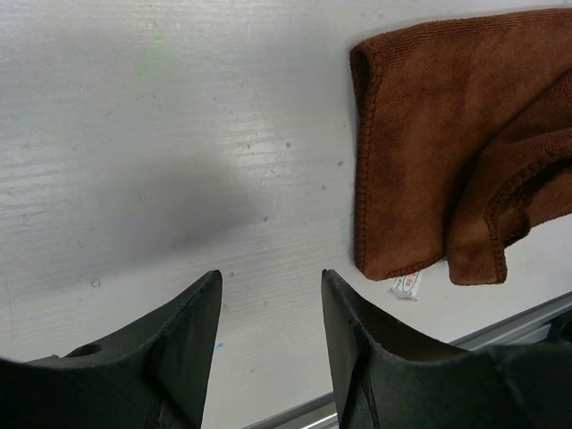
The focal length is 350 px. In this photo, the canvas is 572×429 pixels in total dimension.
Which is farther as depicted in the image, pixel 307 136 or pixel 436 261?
pixel 436 261

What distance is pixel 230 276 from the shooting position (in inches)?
7.48

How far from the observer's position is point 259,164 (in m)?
0.170

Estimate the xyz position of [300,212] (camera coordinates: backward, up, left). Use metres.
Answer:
(-0.192, 0.003, -0.005)

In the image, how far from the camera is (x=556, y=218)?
0.303 metres

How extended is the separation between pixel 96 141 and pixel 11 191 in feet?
0.122

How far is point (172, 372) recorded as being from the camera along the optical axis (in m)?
0.081

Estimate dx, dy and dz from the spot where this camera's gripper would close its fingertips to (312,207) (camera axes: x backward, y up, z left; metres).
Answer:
(-0.045, 0.030, -0.020)

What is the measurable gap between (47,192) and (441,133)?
0.650ft

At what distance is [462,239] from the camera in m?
0.222

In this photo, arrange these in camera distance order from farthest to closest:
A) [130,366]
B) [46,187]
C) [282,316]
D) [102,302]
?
[282,316], [102,302], [46,187], [130,366]

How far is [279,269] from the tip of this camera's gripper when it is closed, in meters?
0.054

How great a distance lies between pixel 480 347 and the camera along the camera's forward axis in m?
0.333

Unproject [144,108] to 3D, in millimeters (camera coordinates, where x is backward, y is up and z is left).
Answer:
(-141, 44, 60)

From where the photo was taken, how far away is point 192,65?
0.464 feet

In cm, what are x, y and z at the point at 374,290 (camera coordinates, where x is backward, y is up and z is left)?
(-24.3, -5.1, -5.8)

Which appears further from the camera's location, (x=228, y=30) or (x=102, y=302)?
(x=102, y=302)

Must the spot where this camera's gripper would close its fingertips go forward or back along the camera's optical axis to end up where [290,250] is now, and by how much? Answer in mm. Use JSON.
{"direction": "forward", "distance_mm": 51}

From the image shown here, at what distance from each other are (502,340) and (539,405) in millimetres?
390

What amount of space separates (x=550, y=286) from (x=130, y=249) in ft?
1.292

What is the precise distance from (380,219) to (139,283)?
0.135 meters

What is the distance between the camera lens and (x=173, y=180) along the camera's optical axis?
157 mm

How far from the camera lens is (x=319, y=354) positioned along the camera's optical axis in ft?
0.812

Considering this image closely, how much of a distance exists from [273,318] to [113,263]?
99 millimetres

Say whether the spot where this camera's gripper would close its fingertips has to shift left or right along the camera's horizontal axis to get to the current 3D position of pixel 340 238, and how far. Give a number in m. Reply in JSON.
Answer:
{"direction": "right", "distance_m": 0.037}

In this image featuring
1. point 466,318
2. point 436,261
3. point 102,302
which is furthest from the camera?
point 466,318

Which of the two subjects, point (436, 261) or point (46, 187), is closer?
point (46, 187)
